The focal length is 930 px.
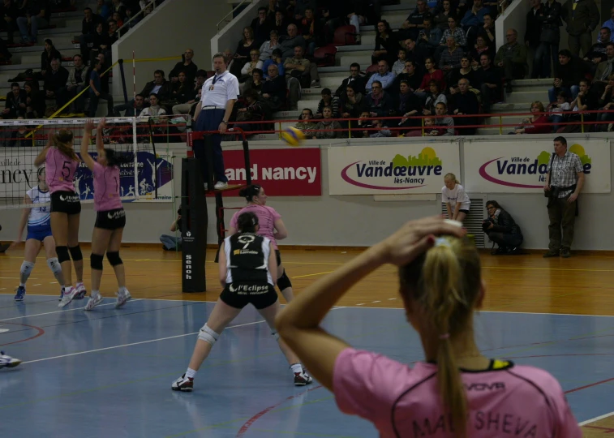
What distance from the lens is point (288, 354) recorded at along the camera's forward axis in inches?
304

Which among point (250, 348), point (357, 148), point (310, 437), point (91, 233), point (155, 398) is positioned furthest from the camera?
point (91, 233)

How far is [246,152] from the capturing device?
13555 millimetres

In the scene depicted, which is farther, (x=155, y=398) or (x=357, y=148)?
(x=357, y=148)

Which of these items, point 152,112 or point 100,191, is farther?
point 152,112

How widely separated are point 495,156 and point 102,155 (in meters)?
8.57

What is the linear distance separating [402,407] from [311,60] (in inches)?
832

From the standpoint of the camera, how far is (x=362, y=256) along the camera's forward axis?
6.67 ft

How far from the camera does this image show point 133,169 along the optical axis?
2138 cm

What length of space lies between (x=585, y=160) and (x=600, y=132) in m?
0.57

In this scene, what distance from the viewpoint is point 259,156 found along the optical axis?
20.3 metres

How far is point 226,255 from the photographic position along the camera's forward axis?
25.7ft

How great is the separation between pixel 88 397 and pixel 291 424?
6.21 feet

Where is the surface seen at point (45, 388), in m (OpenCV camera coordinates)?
(-2.20, 1.43, 7.85)

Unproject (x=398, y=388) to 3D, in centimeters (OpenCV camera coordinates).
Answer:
(20, 36, 198)

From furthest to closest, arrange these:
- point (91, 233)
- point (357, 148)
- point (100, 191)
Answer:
point (91, 233) → point (357, 148) → point (100, 191)

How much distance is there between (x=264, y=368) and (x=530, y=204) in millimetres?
10574

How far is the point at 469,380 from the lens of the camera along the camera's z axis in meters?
1.97

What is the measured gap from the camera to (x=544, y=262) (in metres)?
16.3

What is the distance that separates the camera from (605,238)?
17.2 meters

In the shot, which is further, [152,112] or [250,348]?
[152,112]

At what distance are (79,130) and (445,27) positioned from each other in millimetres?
9168

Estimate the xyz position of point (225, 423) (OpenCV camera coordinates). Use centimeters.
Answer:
(-58, 145, 661)
